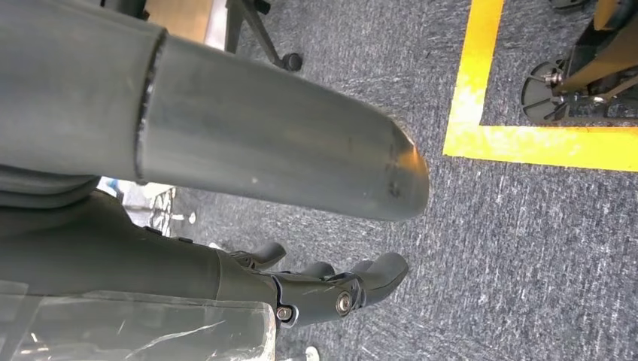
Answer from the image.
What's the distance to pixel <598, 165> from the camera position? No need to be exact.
approximately 43 centimeters
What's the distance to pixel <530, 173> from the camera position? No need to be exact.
approximately 48 centimeters
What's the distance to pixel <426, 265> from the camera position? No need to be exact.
approximately 58 centimeters
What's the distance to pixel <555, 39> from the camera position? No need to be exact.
approximately 48 centimeters
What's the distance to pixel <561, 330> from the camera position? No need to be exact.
approximately 43 centimeters
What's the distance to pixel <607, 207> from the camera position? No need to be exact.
approximately 42 centimeters
